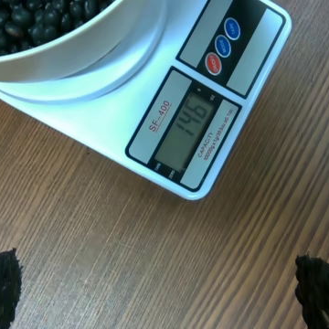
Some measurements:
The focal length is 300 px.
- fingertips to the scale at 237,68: Right by 5 cm, up by 4 cm and forward by 14 cm.
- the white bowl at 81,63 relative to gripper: Left by 4 cm, up by 5 cm and forward by 9 cm.
